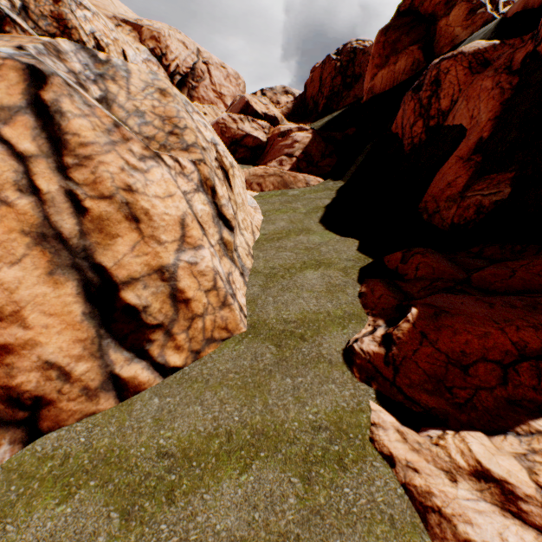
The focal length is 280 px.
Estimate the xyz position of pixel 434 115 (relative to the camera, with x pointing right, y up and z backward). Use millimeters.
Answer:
(8284, 7885, -14037)

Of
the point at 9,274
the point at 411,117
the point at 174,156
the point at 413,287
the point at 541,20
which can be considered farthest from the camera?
the point at 411,117

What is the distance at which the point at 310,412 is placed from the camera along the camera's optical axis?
5805 millimetres

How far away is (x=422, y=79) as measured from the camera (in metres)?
15.7

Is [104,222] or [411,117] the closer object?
[104,222]

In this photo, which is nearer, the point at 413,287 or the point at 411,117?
the point at 413,287

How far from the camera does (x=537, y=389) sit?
18.4 ft

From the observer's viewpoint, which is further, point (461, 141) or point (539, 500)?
point (461, 141)

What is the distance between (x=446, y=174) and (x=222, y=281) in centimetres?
1086

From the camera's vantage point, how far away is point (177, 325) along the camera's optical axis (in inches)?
273

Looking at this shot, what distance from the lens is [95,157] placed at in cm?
630

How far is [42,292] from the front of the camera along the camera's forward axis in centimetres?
553

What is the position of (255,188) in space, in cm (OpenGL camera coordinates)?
(-104, 570, -1914)

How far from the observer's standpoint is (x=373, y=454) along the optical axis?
508 centimetres

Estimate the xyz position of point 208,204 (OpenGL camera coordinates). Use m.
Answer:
(-1.97, 2.08, -8.73)

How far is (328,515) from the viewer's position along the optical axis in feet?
14.4

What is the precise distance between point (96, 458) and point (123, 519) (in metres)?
1.26

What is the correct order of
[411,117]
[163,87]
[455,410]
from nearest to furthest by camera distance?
[455,410] → [163,87] → [411,117]

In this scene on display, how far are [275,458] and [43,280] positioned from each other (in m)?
5.67

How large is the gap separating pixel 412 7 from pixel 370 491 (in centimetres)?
3658

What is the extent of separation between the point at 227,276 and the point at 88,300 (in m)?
3.55

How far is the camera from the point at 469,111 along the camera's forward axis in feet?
40.3

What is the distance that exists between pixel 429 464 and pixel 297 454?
7.51 feet
